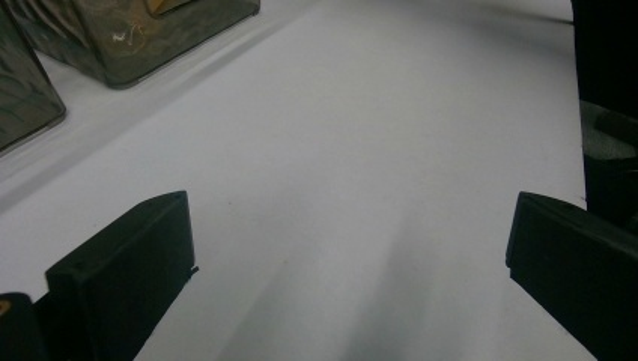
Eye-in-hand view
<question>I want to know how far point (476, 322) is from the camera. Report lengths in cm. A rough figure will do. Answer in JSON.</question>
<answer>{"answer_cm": 13}</answer>
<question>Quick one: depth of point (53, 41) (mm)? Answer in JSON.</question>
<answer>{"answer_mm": 192}</answer>
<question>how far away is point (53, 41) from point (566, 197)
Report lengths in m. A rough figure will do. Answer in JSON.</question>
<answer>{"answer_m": 0.31}</answer>
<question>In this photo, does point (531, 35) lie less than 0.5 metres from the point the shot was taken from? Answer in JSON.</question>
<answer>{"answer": true}</answer>
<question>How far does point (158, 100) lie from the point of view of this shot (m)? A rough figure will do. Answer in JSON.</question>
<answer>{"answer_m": 0.19}</answer>
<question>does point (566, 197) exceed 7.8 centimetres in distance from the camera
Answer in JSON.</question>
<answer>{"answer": true}</answer>
